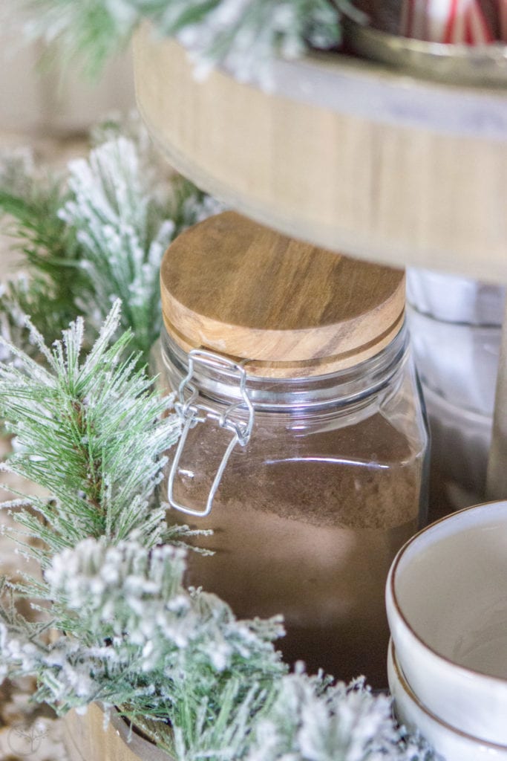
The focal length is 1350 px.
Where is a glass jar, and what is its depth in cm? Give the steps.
Pixel: (302, 489)
Edge pixels: (203, 276), (355, 675)
Apparent size = sqrt((355 - 203)^2 + (675 - 276)^2) = 427 px
Real size ≈ 17.4 cm
Depth = focal length * real size / apparent size = 1350 * 17.4 / 427 = 55.0 cm
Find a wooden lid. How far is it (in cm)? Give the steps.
Pixel: (277, 300)
Edge pixels: (160, 276), (400, 325)
Apparent size = sqrt((400 - 160)^2 + (325 - 276)^2) = 245 px
Real size ≈ 9.7 cm
Depth = focal length * real size / apparent size = 1350 * 9.7 / 245 = 53.4 cm
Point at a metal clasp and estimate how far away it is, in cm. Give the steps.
Pixel: (208, 412)
Edge pixels: (193, 514), (219, 354)
Apparent size = sqrt((219 - 193)^2 + (514 - 354)^2) = 162 px
Real size ≈ 6.4 cm
Depth = focal length * real size / apparent size = 1350 * 6.4 / 162 = 53.3 cm
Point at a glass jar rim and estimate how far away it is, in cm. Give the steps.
Pixel: (288, 388)
Edge pixels: (174, 379), (390, 379)
Apparent size = 390 - 174 = 216 px
Real size ≈ 8.7 cm
Depth = focal length * real size / apparent size = 1350 * 8.7 / 216 = 54.4 cm
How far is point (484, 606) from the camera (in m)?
0.557
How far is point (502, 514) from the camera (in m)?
0.531
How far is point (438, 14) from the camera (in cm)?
41.8
